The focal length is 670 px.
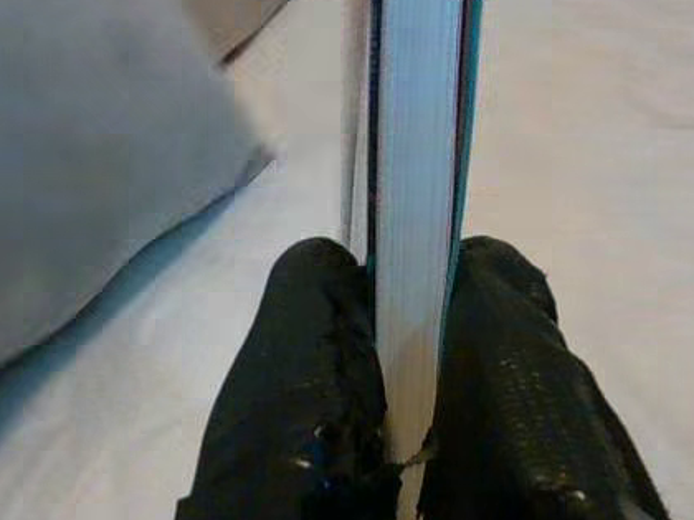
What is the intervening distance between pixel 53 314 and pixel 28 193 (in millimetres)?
66

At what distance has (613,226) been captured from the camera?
381 millimetres

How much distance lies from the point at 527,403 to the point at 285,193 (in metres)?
0.393

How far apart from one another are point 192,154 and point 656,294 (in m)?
0.263

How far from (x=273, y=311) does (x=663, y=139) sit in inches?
16.81

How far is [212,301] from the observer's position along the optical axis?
0.379 meters

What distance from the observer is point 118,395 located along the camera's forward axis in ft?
1.110

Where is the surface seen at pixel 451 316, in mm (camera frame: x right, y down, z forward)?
(12, 6, 77)

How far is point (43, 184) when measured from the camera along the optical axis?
0.305 meters

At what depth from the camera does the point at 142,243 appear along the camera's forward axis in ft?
1.214

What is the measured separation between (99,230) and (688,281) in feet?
0.984

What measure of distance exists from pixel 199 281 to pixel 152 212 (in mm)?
51

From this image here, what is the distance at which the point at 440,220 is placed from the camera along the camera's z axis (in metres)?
0.073

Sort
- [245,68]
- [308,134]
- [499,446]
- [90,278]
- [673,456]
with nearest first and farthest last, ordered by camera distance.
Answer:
[499,446]
[673,456]
[90,278]
[308,134]
[245,68]

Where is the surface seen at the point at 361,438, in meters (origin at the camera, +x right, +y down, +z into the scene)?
(0.001, 0.017, 0.065)

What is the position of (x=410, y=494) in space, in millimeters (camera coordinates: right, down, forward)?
(7, 27, 80)

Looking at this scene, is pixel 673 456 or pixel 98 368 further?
pixel 98 368

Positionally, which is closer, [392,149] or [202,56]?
[392,149]

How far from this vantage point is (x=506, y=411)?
0.063 meters

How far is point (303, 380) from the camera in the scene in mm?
66

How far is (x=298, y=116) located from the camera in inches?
20.68

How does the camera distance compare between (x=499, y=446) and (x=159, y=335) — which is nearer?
(x=499, y=446)

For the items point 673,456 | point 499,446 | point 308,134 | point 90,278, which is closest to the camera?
point 499,446
